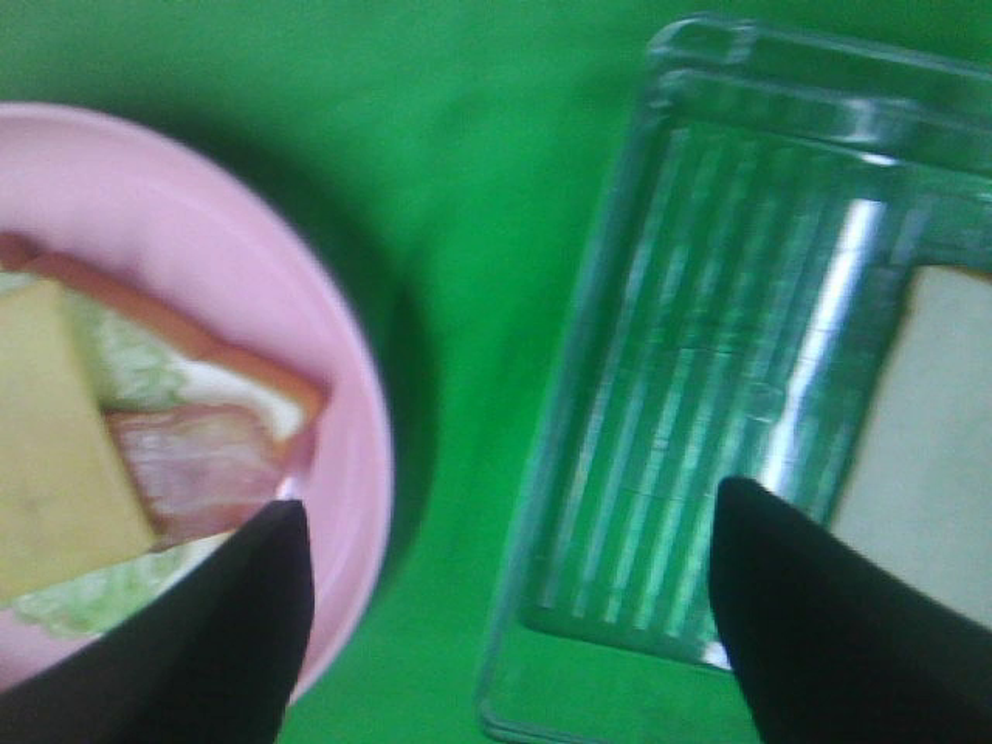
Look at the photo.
The cheese slice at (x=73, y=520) to the left of the fingertips? (yes/no) Yes.
Hey, how would you shift the cheese slice at (x=73, y=520) so it ends up where the plate at (x=109, y=192) is? Use the camera's left/right, up/down and forward/back. In cm, please. A rough figure will do. right: 1, then up: 10, then forward: 0
